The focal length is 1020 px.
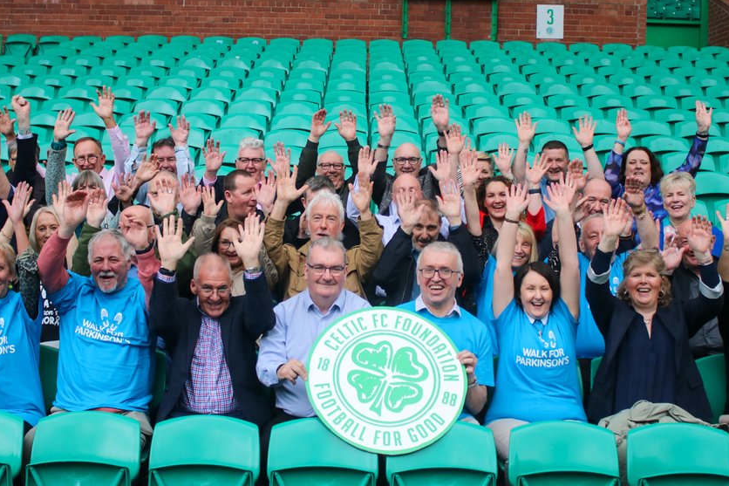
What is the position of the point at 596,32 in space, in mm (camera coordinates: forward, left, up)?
(14392, -3245, 2939)

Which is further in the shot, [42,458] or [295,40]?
[295,40]

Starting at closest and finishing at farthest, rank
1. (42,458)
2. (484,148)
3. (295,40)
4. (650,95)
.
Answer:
1. (42,458)
2. (484,148)
3. (650,95)
4. (295,40)

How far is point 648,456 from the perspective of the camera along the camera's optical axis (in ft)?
14.2

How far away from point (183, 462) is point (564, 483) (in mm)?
1576

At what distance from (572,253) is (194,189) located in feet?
6.31

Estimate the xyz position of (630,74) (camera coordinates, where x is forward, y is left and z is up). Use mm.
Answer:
(11602, -2990, 1893)

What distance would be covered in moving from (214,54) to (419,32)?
3.32 meters

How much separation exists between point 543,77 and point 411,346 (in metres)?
7.55

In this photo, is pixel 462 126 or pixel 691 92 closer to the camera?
pixel 462 126

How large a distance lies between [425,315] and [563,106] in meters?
5.93

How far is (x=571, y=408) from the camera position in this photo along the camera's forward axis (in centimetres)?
465

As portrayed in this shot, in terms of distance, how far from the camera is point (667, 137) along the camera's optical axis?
8.96 m

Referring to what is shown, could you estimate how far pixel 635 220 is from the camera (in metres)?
5.67

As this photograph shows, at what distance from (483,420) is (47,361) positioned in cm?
213

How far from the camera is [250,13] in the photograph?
14031mm

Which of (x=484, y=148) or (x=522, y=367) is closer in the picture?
(x=522, y=367)

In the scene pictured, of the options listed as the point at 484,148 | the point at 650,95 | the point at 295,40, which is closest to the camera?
the point at 484,148

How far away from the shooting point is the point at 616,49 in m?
13.3

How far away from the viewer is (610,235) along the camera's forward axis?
15.3 ft

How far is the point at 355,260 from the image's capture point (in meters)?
5.12

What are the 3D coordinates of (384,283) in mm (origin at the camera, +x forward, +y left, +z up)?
(4970, -98, -194)

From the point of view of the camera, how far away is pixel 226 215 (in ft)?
18.3
